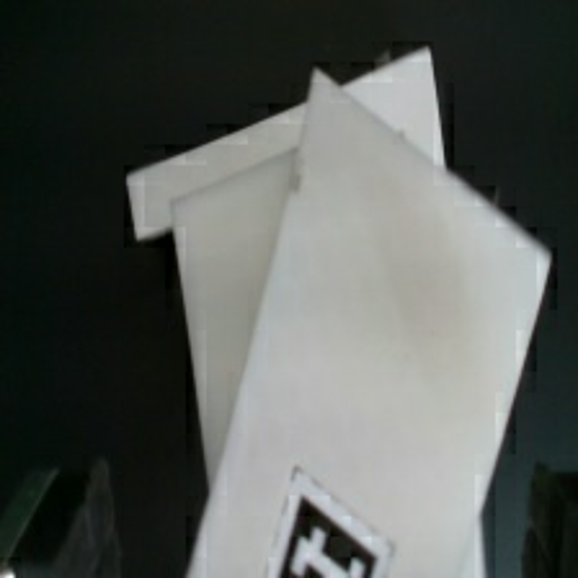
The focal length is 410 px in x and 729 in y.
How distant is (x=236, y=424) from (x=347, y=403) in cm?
2.4

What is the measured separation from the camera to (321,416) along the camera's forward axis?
88 mm

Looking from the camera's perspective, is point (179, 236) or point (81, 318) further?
point (81, 318)

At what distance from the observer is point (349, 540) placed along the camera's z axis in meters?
0.090

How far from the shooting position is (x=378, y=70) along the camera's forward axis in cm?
23.2

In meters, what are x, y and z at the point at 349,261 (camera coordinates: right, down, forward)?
(0.012, -0.003, 0.086)

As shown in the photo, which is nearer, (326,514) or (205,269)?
(326,514)

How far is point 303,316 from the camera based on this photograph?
87 millimetres

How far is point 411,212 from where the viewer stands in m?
0.085

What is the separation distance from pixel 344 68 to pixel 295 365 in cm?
18.7

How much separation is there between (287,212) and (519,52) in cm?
23.1

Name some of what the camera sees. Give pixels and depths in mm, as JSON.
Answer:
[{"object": "black-and-white tag", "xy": [336, 530], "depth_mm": 90}]

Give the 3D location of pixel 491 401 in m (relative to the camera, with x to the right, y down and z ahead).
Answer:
(0.042, 0.014, 0.087)

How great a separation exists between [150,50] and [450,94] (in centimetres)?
18.4

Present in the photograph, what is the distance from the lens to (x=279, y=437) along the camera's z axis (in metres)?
0.089

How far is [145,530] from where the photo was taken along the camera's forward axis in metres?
0.260

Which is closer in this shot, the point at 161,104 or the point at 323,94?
the point at 323,94

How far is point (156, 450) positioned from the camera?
0.258 metres
